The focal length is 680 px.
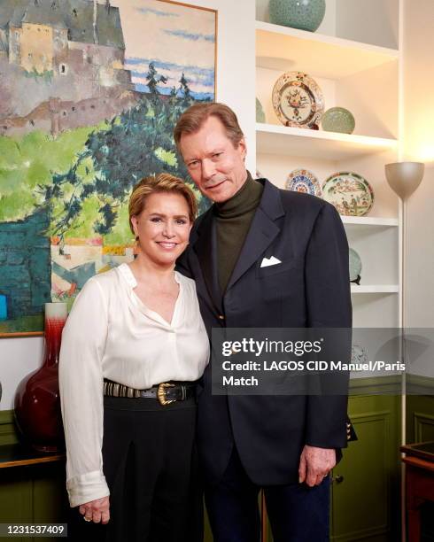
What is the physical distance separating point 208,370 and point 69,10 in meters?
1.50

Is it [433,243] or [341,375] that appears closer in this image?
[341,375]

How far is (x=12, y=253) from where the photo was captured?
2.46 meters

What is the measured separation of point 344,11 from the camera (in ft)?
12.0

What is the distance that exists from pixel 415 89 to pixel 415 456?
5.72 ft

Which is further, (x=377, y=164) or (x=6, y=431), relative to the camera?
(x=377, y=164)

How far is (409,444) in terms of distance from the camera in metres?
3.30

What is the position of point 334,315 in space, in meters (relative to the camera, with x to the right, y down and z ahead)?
(0.33, 0.13, 1.93)

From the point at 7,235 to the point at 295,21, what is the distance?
1.70m

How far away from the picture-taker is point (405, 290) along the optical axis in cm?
341

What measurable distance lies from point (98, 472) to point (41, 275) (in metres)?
0.91

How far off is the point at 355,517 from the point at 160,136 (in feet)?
6.51

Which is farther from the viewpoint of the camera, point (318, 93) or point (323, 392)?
point (318, 93)

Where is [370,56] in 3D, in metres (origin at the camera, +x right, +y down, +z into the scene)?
(0.77, -1.07, 3.40)

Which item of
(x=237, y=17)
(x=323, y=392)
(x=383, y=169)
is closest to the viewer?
(x=323, y=392)

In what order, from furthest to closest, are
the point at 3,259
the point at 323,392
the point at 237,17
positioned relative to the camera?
the point at 237,17 > the point at 3,259 > the point at 323,392

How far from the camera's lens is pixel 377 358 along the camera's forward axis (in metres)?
3.52

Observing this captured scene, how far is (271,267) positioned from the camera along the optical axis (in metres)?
1.97

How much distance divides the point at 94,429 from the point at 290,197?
887 millimetres

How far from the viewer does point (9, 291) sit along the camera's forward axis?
2.47 m

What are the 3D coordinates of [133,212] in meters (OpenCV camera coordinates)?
(-0.25, -0.18, 2.03)

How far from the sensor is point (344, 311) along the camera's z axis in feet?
6.40

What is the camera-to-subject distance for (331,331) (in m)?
1.95
